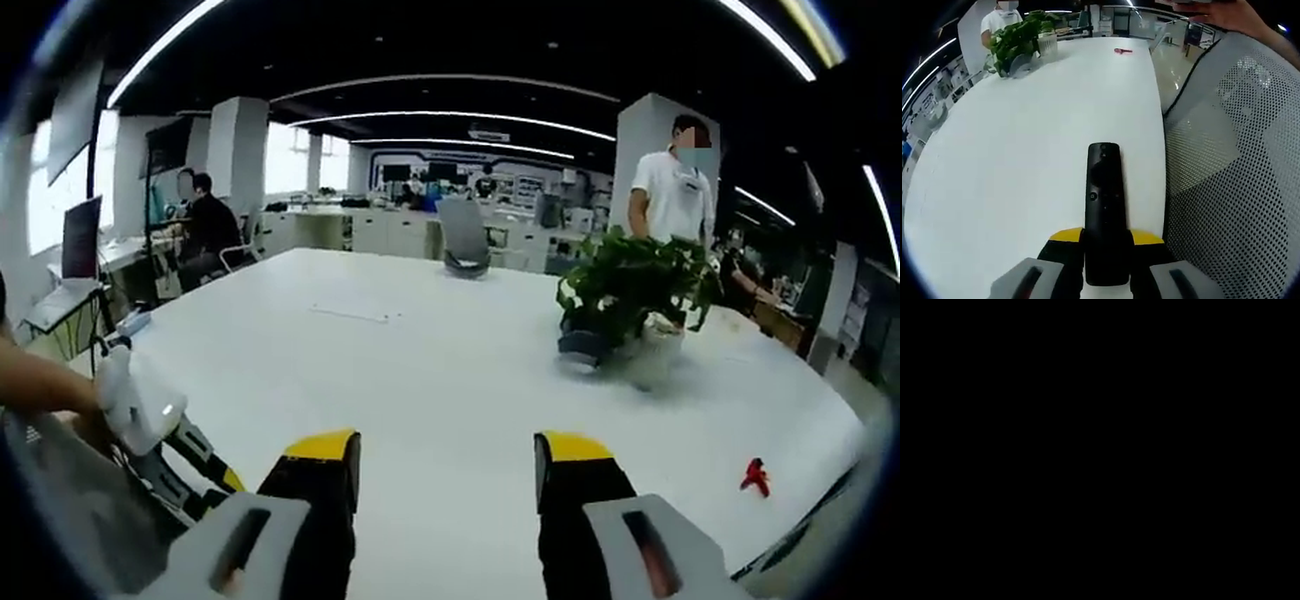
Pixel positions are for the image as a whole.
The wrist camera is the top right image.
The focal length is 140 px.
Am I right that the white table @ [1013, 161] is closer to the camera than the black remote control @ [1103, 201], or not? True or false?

False

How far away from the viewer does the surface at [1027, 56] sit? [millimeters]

About 406 millimetres

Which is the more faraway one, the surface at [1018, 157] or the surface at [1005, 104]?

The surface at [1005, 104]

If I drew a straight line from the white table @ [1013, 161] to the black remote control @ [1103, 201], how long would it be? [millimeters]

About 147 millimetres

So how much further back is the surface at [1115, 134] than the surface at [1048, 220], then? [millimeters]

About 70 millimetres

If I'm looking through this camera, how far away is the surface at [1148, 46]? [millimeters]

About 719 millimetres

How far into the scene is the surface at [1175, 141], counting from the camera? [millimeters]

About 190 millimetres

